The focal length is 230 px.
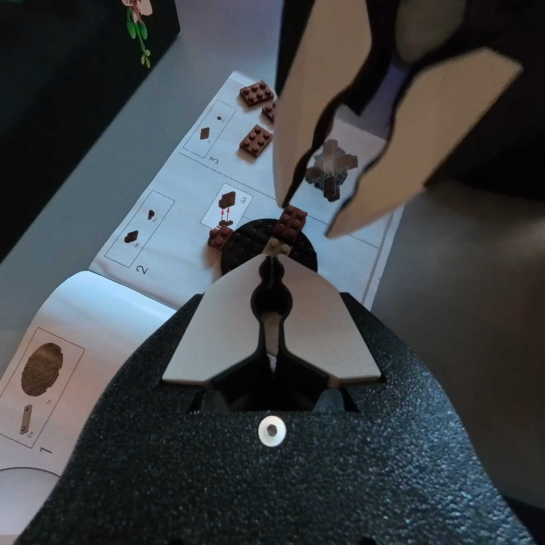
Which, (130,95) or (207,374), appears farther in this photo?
(130,95)

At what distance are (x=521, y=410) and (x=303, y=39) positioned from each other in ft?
0.82

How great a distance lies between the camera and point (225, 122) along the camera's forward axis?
18.1 centimetres

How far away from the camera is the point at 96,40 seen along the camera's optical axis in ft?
0.45

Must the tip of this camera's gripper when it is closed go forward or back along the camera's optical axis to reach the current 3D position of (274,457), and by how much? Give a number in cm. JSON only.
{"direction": "back", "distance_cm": 9.8}

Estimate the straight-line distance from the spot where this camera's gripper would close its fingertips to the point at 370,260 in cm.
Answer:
7.6

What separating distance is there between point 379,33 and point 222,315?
0.12 meters

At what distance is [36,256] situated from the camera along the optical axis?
13.9 cm

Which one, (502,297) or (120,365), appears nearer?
(120,365)

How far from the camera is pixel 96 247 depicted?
0.15 meters

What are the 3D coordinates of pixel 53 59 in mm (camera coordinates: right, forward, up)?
(-115, 119, 111)

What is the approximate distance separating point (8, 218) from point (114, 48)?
0.12 m

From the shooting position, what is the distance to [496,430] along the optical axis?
0.15 m

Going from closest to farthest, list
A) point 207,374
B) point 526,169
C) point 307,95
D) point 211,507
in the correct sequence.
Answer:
point 211,507
point 207,374
point 307,95
point 526,169

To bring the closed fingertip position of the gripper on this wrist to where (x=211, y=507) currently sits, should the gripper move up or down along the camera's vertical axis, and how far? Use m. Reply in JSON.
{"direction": "down", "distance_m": 0.050}

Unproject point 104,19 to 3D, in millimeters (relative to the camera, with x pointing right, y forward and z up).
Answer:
(-99, 135, 149)

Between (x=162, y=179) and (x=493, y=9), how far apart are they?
6.77 inches

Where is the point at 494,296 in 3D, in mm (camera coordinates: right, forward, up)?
(169, 174, -18)

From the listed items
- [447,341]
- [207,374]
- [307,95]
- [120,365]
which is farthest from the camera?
[447,341]

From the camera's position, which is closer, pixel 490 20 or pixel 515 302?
pixel 490 20

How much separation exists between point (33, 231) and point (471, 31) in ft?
0.75

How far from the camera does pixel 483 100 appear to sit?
7.6 centimetres

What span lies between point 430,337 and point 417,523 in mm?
150

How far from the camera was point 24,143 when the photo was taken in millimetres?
123

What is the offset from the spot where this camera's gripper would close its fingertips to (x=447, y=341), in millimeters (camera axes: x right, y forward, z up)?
(123, 17, -57)

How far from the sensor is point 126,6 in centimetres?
14.3

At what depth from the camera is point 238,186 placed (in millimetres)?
169
